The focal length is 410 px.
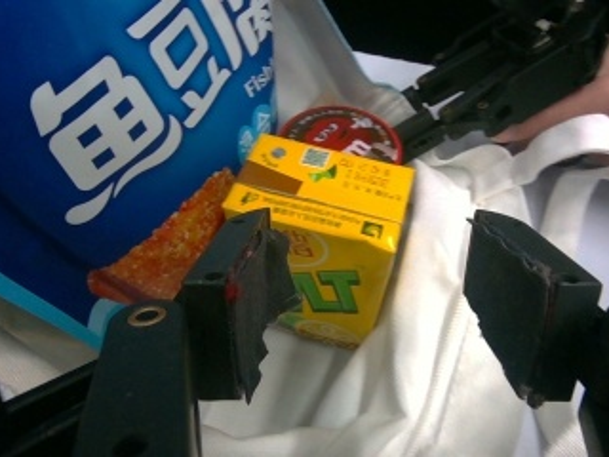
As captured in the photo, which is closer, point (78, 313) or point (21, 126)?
point (21, 126)

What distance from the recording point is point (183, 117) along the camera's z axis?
14.0 centimetres

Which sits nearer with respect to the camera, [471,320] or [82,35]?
[82,35]

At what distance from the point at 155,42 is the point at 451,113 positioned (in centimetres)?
16.2

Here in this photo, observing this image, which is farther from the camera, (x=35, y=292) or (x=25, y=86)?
(x=35, y=292)

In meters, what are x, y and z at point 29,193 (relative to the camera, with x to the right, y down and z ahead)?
(-0.067, -0.009, 0.106)

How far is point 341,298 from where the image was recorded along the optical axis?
0.575ft

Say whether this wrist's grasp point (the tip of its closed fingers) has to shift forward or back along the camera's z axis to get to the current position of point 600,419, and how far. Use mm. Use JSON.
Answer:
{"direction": "back", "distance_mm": 45}

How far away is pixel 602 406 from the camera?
66mm

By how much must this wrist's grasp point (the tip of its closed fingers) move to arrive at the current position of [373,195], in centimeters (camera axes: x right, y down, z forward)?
(0.8, -1.4, 3.9)

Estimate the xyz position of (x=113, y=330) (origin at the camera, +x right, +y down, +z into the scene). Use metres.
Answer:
(-0.031, 0.016, 0.069)

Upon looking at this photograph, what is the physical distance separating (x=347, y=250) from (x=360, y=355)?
6.2 centimetres

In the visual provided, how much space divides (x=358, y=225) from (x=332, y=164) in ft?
0.096

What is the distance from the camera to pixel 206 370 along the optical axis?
7.8 centimetres

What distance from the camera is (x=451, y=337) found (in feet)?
0.550

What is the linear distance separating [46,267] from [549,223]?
0.912ft

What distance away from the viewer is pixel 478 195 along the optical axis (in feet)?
0.786

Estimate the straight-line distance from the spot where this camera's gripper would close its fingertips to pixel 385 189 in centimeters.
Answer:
4.6

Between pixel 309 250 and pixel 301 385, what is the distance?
0.312 ft

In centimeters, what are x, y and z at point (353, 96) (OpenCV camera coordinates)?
(2.9, -7.8, 24.1)

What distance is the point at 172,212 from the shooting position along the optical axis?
14.7 centimetres

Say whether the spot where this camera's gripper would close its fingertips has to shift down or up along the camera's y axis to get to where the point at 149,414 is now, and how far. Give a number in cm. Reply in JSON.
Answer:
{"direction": "down", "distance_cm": 2.1}

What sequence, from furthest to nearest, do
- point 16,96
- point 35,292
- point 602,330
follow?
point 35,292 → point 16,96 → point 602,330

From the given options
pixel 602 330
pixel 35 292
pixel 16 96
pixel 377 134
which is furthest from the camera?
pixel 377 134

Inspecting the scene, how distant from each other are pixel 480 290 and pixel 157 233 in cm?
10.5

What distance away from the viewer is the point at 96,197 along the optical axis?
0.121 meters

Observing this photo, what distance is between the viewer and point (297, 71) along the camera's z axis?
0.234 metres
